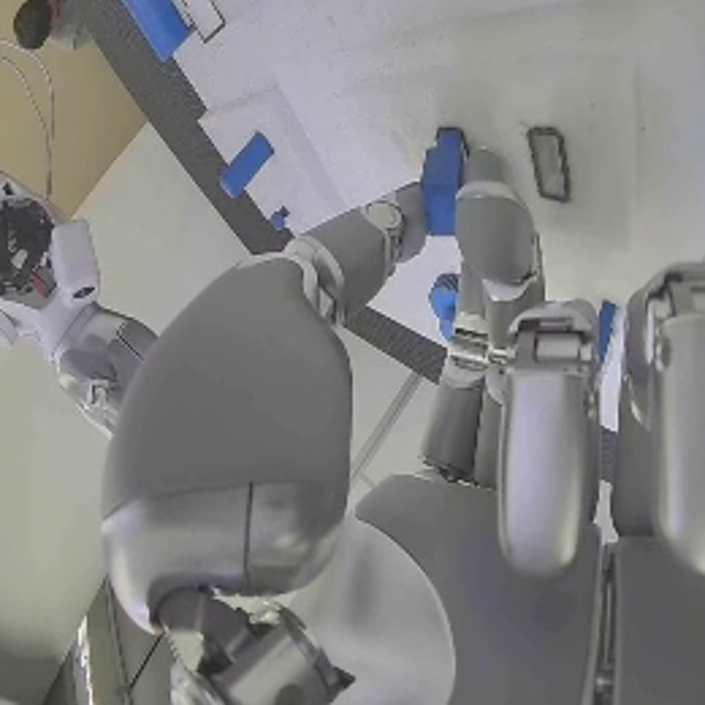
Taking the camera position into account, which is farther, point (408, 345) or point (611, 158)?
point (408, 345)

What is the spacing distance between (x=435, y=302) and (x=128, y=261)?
128.2cm

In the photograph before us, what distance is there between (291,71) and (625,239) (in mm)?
163

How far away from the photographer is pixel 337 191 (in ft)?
0.747

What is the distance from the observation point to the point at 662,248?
0.295 ft

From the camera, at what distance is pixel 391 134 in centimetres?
14.2

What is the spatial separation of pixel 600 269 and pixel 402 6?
104 millimetres

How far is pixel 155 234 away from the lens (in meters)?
1.202

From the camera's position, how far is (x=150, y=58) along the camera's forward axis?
315mm

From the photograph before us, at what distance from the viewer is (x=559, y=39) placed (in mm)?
68

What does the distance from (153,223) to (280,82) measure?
1.239m

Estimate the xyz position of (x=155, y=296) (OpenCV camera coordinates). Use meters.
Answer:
(-0.713, -0.135, 1.244)

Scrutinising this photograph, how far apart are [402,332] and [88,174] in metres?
1.375

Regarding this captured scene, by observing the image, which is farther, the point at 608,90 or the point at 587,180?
the point at 587,180

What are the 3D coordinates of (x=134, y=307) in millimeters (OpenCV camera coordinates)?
(-775, -98, 1198)

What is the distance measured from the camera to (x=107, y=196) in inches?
43.76

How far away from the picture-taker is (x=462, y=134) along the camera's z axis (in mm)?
112

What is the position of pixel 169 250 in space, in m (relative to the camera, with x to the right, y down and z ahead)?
(-0.668, -0.268, 1.238)

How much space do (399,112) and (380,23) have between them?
0.034 m

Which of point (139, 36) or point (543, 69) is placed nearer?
point (543, 69)

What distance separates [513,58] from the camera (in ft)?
0.264

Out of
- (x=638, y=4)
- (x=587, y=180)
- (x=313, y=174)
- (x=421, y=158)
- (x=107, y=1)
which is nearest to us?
(x=638, y=4)

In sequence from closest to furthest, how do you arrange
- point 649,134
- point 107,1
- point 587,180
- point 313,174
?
point 649,134 → point 587,180 → point 313,174 → point 107,1
